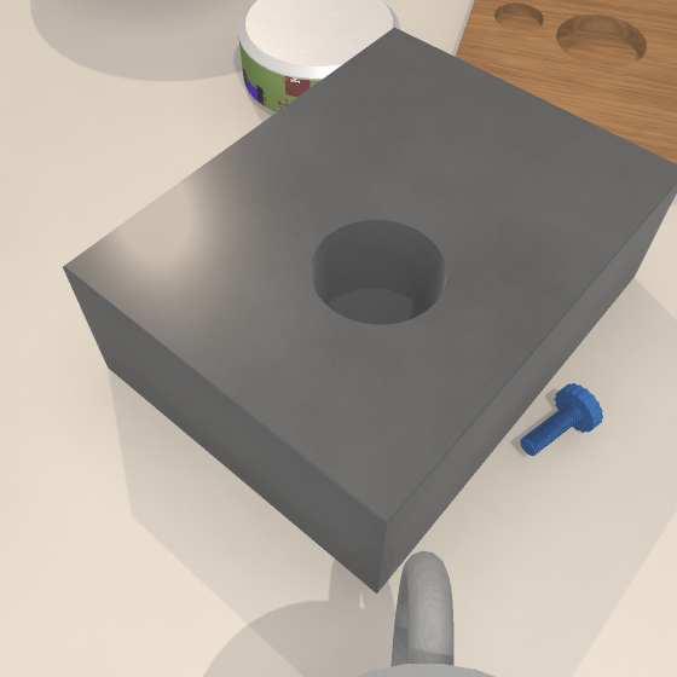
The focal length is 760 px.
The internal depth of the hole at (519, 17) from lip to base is 6 millimetres.
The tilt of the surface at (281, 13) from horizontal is 0 degrees.
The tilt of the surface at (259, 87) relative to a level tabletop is 90 degrees.
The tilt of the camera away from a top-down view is 35 degrees.
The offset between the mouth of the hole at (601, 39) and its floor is 11 millimetres.
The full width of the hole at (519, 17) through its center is 28 millimetres.
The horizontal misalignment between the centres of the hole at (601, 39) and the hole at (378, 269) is 244 millimetres.
